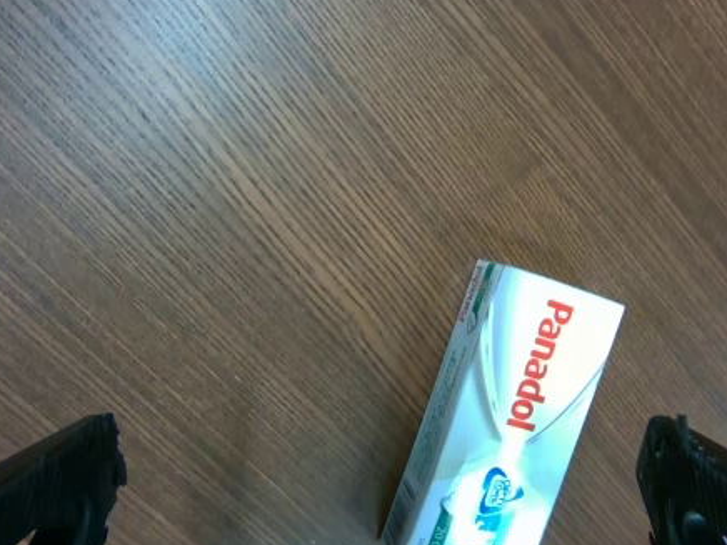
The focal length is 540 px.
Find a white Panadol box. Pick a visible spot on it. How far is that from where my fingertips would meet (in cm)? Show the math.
Where the fingertips would meet: at (378, 444), depth ~ 9.5 cm
White Panadol box: at (536, 325), depth ~ 19.0 cm
Forward = object depth - fingertip depth = 19.0 - 9.5 = 9.5 cm
Right of the fingertips ~ 5.4 cm
Down from the fingertips ~ -0.8 cm
Distance = sqrt(forward**2 + right**2 + down**2) = sqrt(9.5**2 + 5.4**2 + (-0.8)**2) = 11.0 cm
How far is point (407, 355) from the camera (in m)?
0.207
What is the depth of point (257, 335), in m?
0.196
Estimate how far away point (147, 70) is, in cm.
18.3
